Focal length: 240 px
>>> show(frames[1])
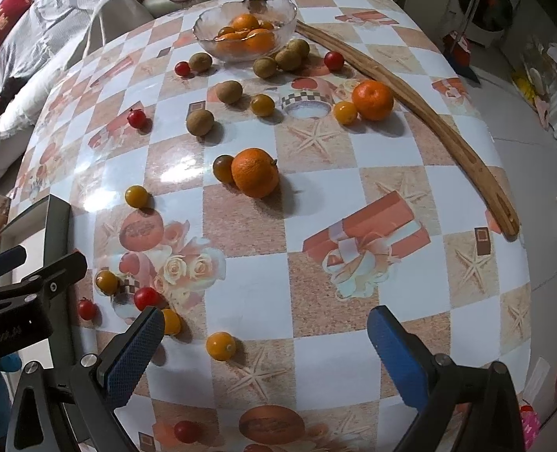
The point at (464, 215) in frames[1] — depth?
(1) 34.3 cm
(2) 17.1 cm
2

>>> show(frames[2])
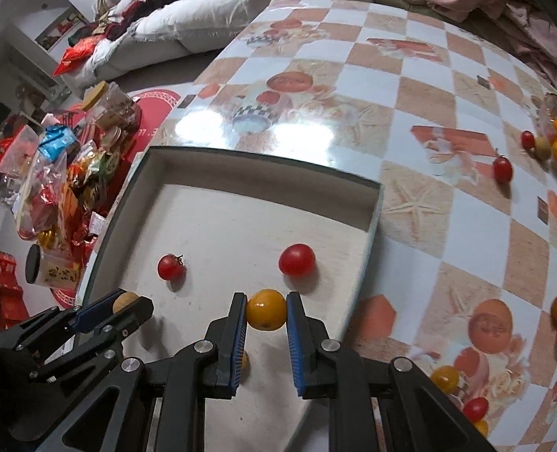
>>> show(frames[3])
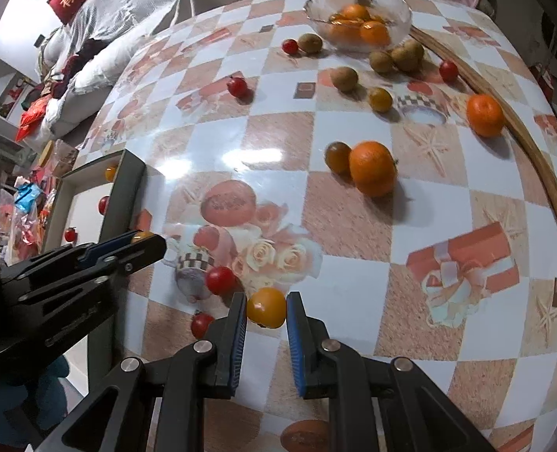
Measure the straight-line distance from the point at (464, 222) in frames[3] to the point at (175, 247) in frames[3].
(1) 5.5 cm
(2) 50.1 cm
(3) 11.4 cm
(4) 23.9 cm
4

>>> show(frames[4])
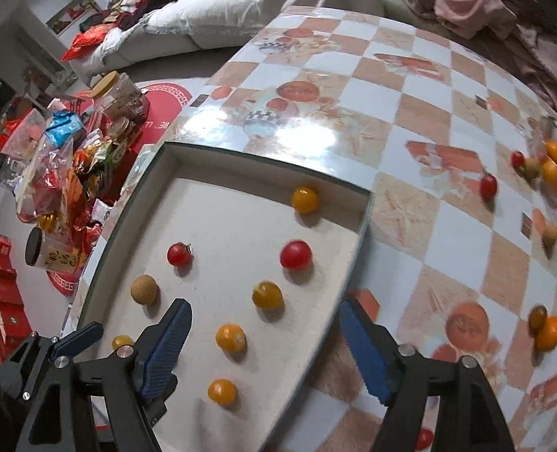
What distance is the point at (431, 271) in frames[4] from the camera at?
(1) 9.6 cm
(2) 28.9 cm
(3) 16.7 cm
3

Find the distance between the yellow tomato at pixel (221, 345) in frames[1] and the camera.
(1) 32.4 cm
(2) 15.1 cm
2

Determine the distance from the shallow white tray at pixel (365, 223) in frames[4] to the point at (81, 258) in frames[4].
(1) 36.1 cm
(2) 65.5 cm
2

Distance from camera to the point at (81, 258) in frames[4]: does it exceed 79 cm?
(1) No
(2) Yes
1

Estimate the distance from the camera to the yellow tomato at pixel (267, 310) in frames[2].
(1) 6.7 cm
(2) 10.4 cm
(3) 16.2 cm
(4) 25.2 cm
2

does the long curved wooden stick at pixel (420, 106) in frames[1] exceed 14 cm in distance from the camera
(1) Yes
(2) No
1

